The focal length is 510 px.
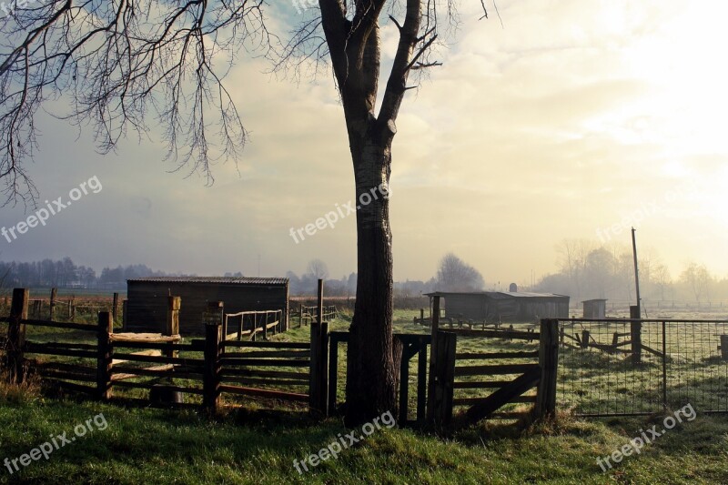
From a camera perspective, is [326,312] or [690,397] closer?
[690,397]

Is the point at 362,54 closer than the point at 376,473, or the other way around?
the point at 376,473

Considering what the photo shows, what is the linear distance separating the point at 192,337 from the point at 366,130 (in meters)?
21.2

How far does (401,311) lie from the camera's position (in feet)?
185

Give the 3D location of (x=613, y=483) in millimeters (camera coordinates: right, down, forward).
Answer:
(2751, 2656, 5652)

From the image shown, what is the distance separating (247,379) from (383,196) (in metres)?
3.69

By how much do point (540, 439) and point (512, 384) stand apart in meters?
0.92

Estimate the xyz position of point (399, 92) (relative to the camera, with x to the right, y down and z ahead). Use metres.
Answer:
(0.52, -2.23, 7.62)

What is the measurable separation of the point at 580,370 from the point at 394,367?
10.4 metres

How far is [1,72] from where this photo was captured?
862 cm

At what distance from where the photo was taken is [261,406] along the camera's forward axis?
27.9ft

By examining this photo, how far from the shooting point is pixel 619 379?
13.8 meters

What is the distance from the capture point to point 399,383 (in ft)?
25.3

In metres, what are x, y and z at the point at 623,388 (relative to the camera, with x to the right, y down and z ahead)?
(6.28, 3.52, 12.40)

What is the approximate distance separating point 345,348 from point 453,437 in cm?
1256

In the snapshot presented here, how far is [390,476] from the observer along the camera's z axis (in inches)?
211

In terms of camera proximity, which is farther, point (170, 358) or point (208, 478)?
point (170, 358)

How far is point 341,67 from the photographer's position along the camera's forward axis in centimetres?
761

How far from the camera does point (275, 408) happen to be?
8359mm

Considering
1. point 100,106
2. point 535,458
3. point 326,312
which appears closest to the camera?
point 535,458

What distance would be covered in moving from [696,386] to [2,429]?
13.9m

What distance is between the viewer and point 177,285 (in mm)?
29406

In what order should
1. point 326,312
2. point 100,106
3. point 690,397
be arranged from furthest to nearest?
1. point 326,312
2. point 690,397
3. point 100,106
